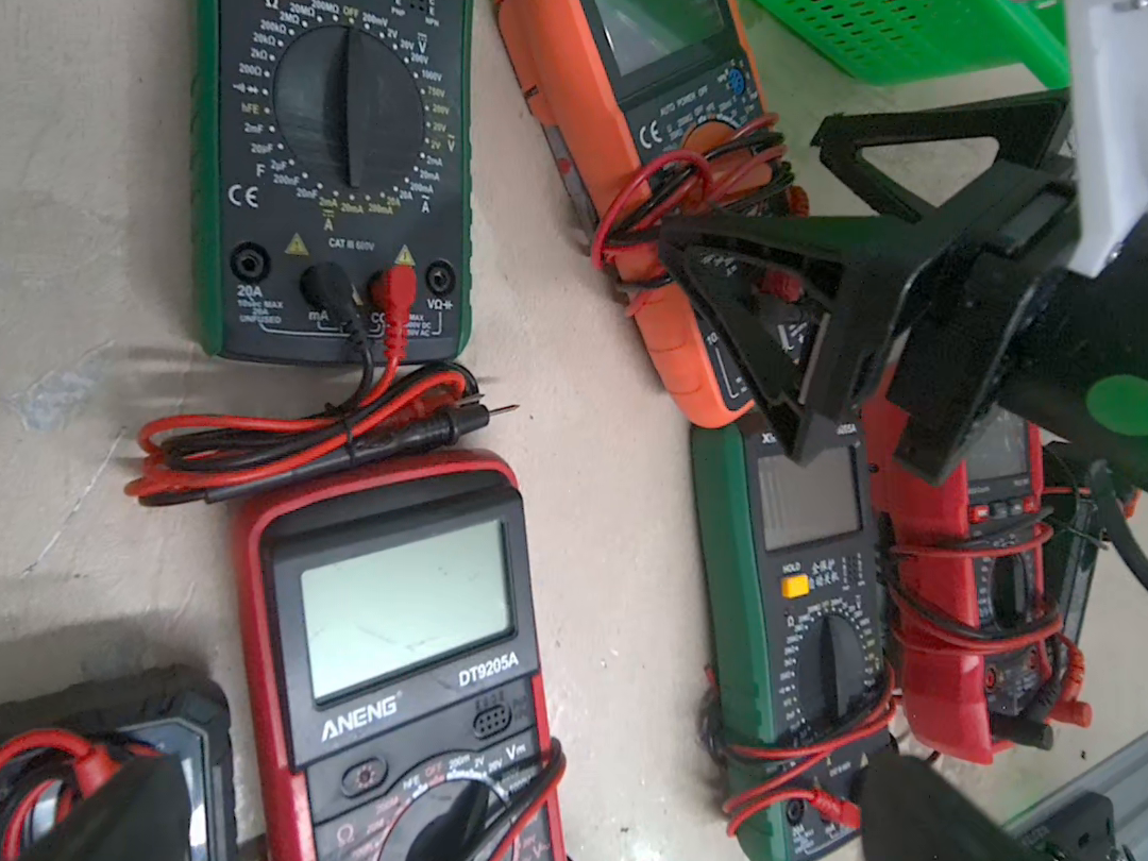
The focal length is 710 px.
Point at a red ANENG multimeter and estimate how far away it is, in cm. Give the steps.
Pixel: (409, 757)
Edge pixels: (257, 751), (553, 742)
Apparent size = √((553 − 257)² + (751 − 742)²) = 296 px
Real size ≈ 8.7 cm
Distance from the camera = focal length × real size / apparent size = 710 × 8.7 / 296 = 20.9 cm
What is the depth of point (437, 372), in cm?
22.4
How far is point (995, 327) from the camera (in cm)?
16.8
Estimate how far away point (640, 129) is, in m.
0.237
